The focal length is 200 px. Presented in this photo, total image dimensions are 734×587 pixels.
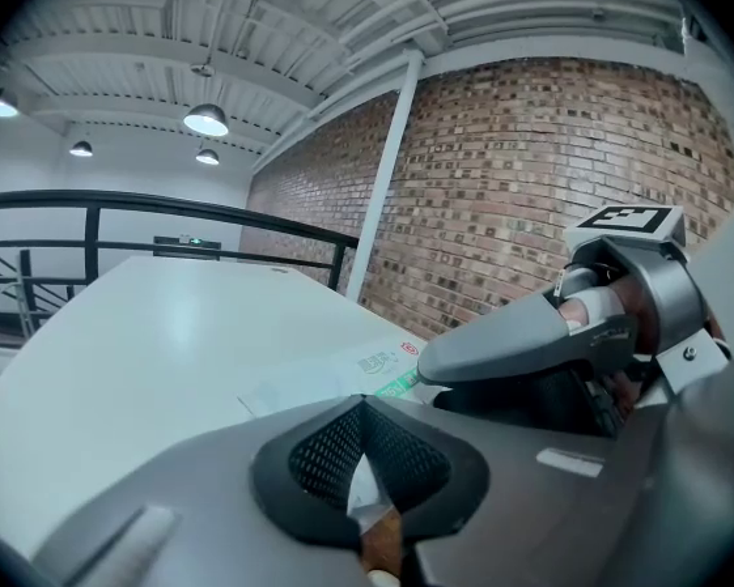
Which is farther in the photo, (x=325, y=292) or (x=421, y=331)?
(x=421, y=331)

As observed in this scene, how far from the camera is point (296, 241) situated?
2.27m

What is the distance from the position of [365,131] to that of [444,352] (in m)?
2.05

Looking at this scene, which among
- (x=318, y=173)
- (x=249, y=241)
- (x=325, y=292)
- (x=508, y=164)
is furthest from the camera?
(x=249, y=241)

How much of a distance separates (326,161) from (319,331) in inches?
88.28

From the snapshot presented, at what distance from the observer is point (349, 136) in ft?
5.45

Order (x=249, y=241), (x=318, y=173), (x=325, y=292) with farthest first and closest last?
(x=249, y=241) → (x=318, y=173) → (x=325, y=292)

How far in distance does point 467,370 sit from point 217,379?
0.692 feet

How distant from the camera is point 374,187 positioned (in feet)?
3.77

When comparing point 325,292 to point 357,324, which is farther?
point 325,292

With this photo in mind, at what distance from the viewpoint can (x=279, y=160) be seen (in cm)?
317.7

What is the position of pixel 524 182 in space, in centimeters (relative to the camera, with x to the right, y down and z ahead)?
(73.2, -52.6, 72.0)

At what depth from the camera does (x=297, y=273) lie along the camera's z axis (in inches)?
28.25

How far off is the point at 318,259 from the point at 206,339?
5.761 ft

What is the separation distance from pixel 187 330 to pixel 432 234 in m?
1.12

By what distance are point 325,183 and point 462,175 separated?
1460mm

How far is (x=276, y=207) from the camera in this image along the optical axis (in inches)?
116.37

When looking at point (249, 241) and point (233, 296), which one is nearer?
point (233, 296)

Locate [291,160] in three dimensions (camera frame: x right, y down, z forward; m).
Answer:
(-1.199, -2.148, 2.724)

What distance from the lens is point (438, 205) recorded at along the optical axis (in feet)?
3.41

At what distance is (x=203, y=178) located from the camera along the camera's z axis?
3.78 metres

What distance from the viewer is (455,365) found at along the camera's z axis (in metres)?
0.08

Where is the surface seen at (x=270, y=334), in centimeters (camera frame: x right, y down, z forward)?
(-14.4, 6.0, 27.2)
